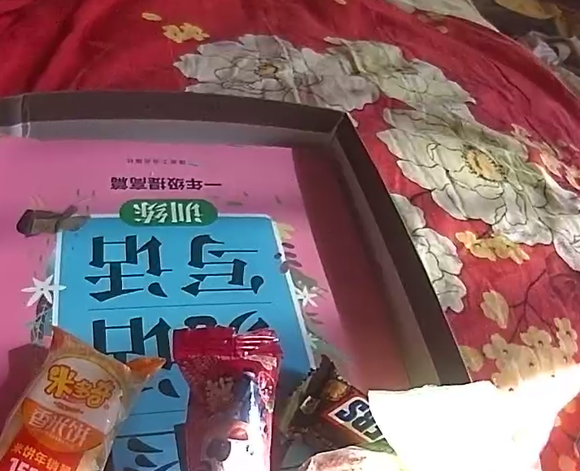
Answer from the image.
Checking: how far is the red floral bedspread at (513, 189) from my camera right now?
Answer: That's 379 mm.
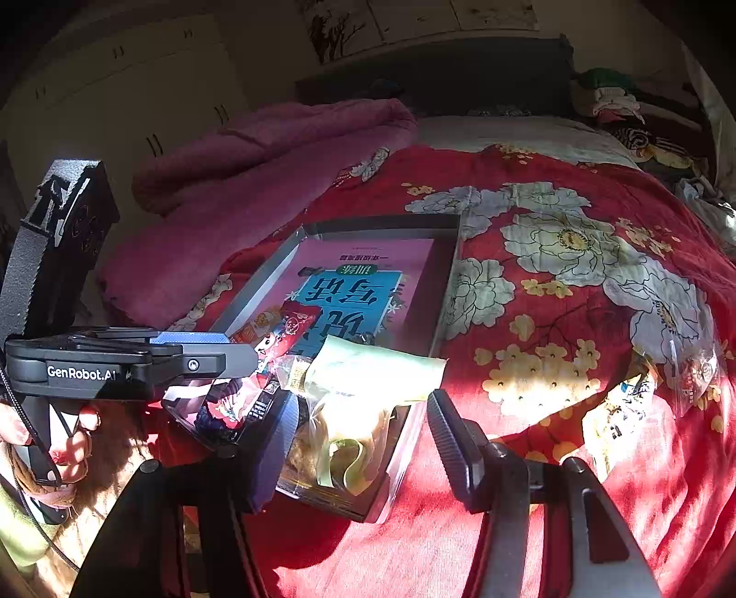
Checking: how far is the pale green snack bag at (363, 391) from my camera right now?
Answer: That's 156 mm.
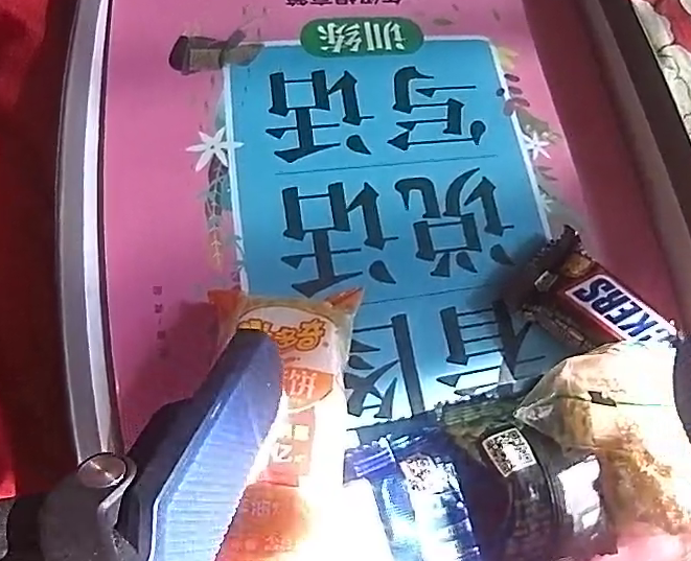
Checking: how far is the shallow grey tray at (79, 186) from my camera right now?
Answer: That's 203 mm.
